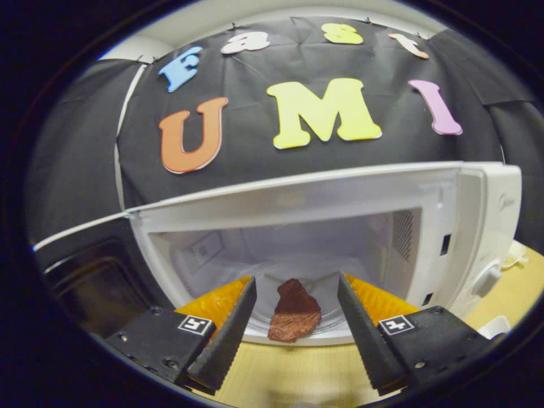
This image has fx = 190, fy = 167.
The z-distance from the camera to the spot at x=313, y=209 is 4.4 inches.
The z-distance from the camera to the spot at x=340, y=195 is 4.2 inches.
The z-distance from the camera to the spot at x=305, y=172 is 21.0 inches.
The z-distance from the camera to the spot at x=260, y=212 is 4.8 inches.
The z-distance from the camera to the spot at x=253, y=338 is 7.6 inches.
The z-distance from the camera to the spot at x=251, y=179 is 22.2 inches.
